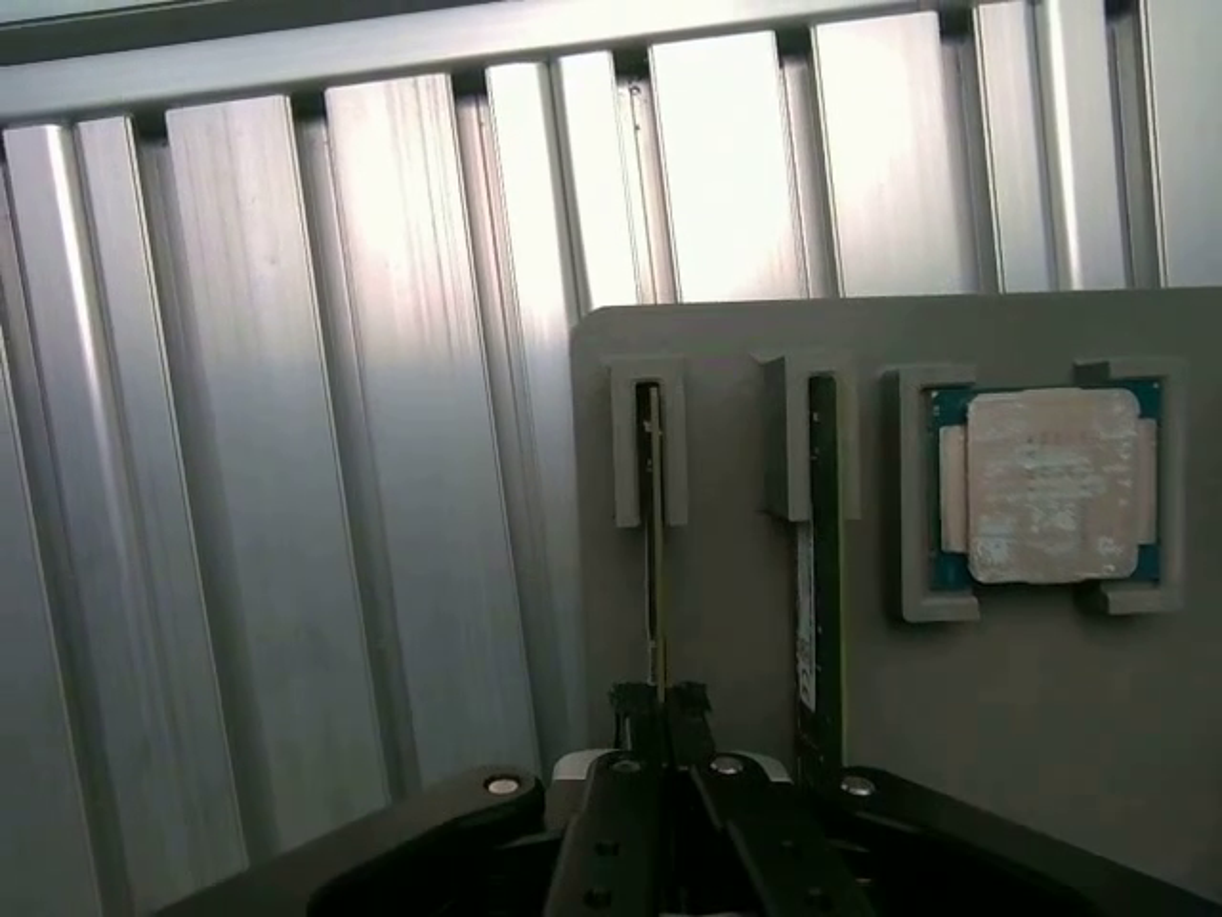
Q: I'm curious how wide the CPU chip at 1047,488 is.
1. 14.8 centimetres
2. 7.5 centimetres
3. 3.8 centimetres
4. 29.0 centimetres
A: 3
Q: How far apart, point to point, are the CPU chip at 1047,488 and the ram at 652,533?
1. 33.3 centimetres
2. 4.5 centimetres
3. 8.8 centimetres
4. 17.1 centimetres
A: 3
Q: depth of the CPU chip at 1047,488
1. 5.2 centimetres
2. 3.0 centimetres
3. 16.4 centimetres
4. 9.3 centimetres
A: 3
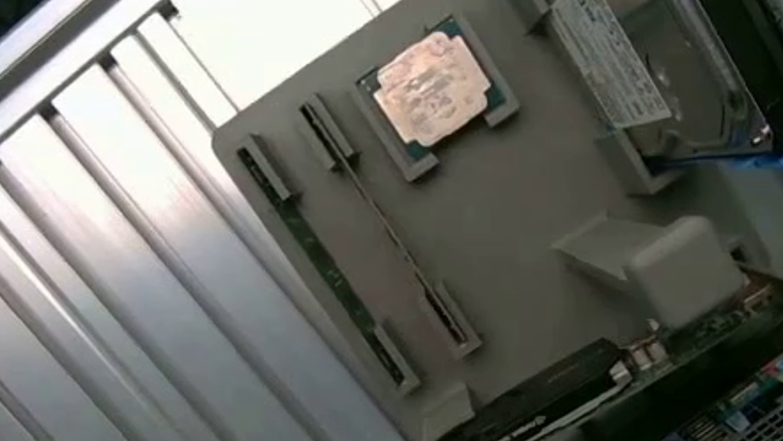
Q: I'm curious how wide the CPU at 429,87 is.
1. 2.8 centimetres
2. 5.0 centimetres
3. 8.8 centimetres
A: 2
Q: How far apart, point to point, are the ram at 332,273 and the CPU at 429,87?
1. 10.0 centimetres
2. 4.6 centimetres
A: 1
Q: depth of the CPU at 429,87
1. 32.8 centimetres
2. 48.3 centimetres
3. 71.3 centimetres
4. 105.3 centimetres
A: 1
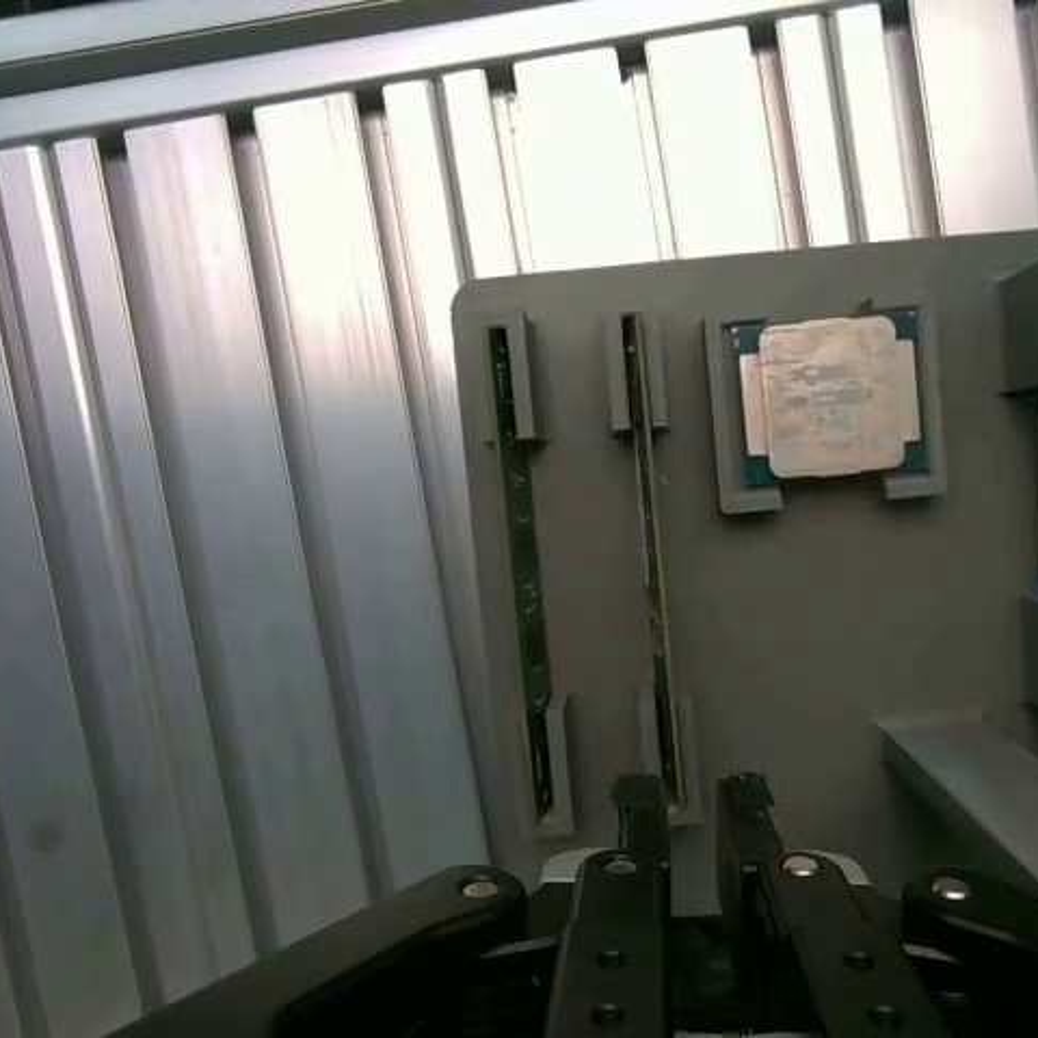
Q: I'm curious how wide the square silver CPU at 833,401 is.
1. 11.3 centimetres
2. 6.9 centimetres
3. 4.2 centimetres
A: 3
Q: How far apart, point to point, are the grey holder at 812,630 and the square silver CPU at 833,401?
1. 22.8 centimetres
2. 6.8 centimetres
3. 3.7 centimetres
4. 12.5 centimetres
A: 2
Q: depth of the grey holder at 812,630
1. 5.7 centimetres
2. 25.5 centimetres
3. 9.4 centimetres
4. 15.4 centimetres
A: 2
